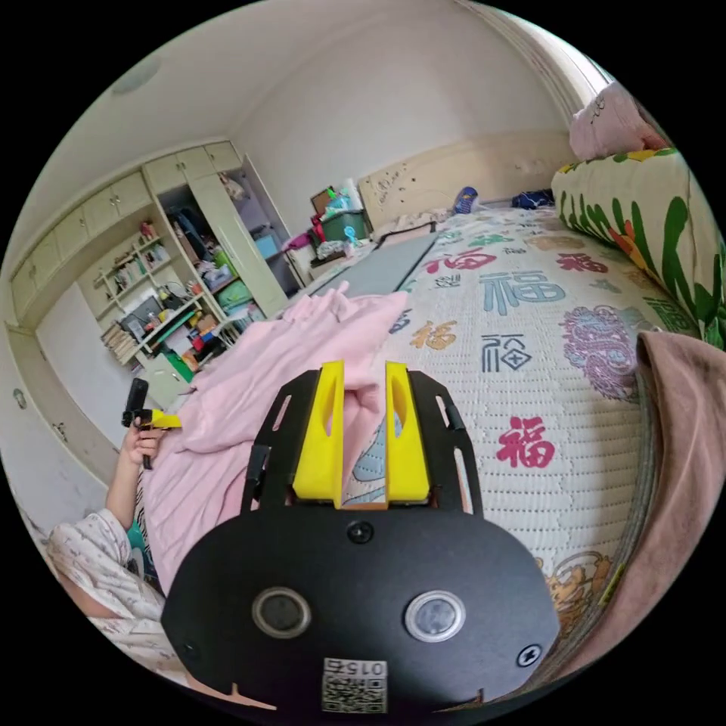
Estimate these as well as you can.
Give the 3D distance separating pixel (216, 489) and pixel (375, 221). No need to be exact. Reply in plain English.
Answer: That's roughly 2.6m.
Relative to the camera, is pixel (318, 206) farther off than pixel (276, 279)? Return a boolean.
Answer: False
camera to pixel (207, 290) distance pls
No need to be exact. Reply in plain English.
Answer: Pixel (207, 290) sits about 2.2m away.
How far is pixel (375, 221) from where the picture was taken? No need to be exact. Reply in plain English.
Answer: The camera is 2.1m from pixel (375, 221).
